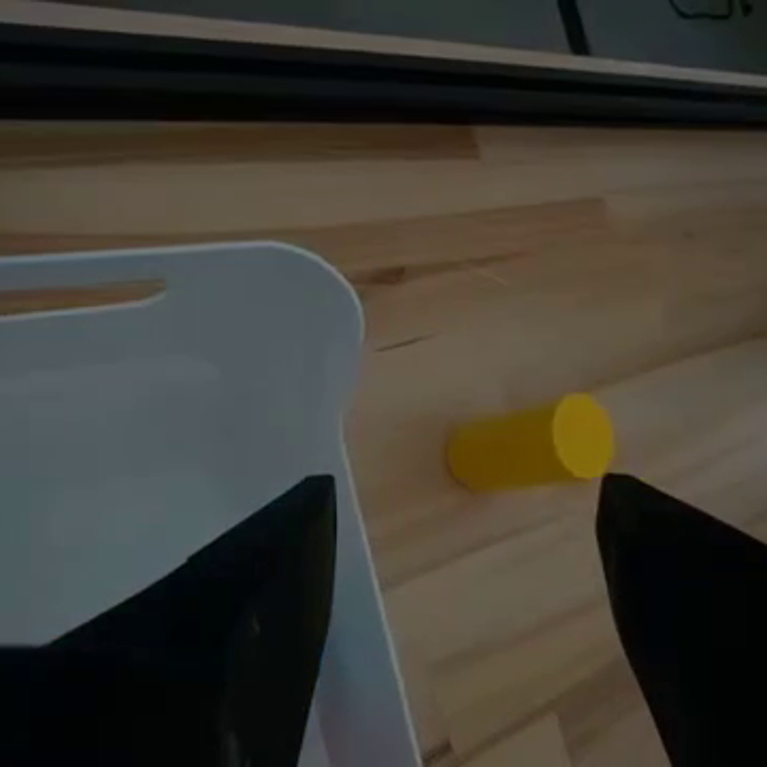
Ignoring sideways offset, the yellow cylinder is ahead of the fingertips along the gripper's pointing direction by 121 mm.
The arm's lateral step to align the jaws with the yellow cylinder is 31 mm to the right.
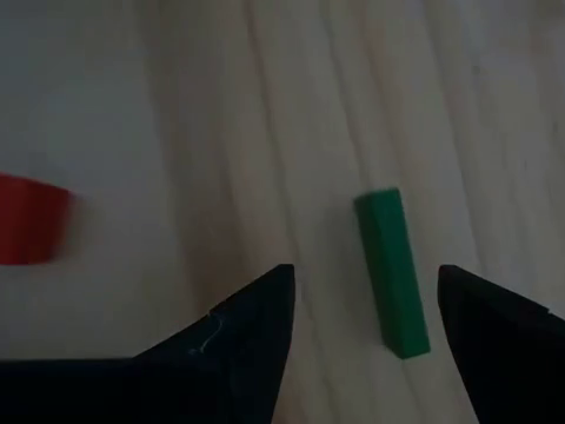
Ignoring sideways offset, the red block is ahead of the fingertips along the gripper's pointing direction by 21 mm.
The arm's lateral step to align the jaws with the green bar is 14 mm to the right.
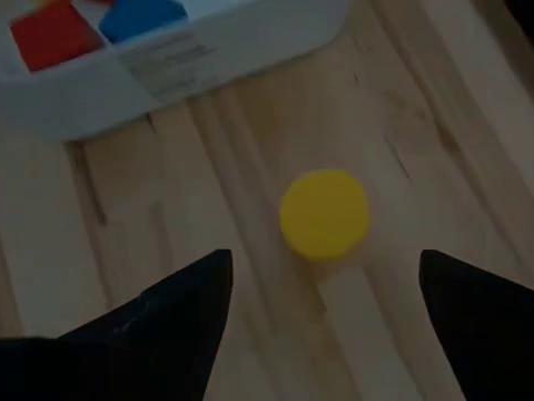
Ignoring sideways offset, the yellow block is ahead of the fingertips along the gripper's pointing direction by 9 mm.
